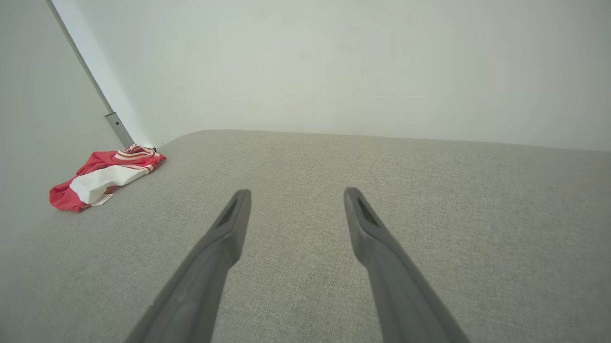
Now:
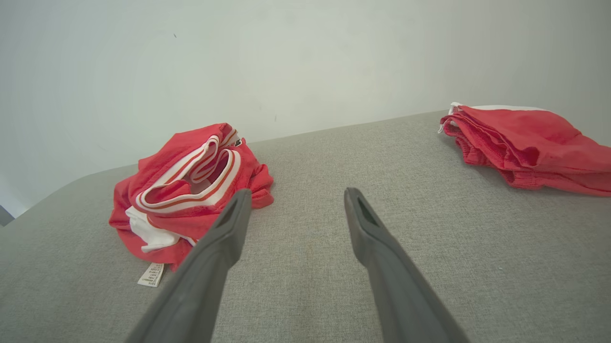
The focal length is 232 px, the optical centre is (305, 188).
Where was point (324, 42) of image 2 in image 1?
[518, 16]
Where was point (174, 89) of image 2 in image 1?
[302, 55]
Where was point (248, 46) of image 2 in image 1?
[406, 10]
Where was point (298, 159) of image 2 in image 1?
[465, 188]
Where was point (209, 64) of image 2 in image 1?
[349, 29]
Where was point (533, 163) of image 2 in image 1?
out of view
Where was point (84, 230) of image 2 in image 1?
[197, 204]
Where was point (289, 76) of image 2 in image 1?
[449, 57]
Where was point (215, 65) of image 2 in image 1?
[357, 31]
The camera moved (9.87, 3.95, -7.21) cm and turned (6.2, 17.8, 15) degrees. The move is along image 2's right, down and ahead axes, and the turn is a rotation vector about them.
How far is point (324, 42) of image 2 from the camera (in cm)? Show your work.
Same point in image 1: (518, 16)
Lens distortion: too large to triangulate
Estimated depth ≈ 53.6 cm
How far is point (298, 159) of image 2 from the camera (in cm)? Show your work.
Same point in image 1: (465, 188)
Lens distortion: small
With the camera's turn undone = (465, 188) rotated by (-6.2, -17.8, -15) degrees = (374, 184)
Shift in x = 374 − 298 = 76 px
Pixels from centre = 374 − 305 = 69 px
Depth = (focal length × move right − pixels from centre × move ahead) ÷ shift = (232 × 9.87 − 69 × (-7.21)) ÷ 76 = (2289.84 − (-497.49)) ÷ 76 = 2787.33 ÷ 76 = 36.7 cm
